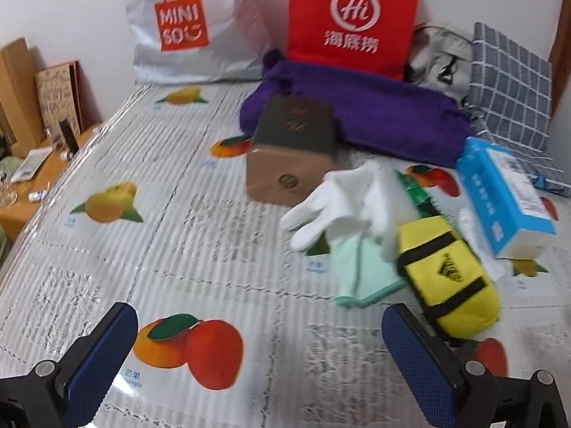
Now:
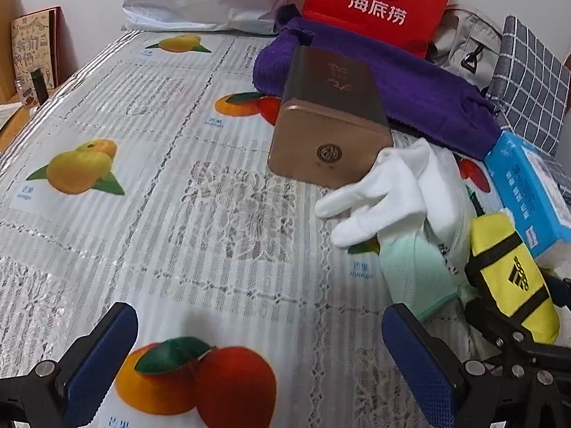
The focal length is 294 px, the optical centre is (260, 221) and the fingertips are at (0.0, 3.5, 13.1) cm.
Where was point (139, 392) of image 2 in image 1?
[148, 352]
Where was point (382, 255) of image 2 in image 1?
[332, 256]
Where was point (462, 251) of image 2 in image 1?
[392, 251]
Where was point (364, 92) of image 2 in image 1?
[317, 128]
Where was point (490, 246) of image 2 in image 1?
[416, 245]
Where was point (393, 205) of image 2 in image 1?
[326, 217]
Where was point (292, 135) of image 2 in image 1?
[258, 171]
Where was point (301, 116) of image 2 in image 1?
[262, 156]
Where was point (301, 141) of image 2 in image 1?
[265, 175]
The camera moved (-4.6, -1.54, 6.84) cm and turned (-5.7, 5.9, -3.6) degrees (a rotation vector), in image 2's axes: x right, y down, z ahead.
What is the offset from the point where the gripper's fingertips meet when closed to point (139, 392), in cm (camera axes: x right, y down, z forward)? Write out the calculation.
Match in image 1: (148, 352)
Lens distortion: too large to triangulate
Depth by eye ≈ 12.3 cm
Right of the camera ≈ -6.2 cm
Down from the camera ≈ 8.8 cm
Offset = (right, down, depth) - fingertips = (-6.2, 8.8, 12.3) - (0.0, 3.5, 13.1) = (-6.2, 5.3, -0.8) cm
Between the fingers? no
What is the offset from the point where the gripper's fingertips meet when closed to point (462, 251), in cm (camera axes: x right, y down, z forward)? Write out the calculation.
Match in image 1: (392, 251)
Lens distortion: too large to triangulate
Depth by eye ≈ 15.3 cm
Right of the camera ≈ 12.7 cm
Down from the camera ≈ 1.9 cm
Offset = (right, down, depth) - fingertips = (12.7, 1.9, 15.3) - (0.0, 3.5, 13.1) = (12.7, -1.6, 2.2) cm
Between the fingers? no
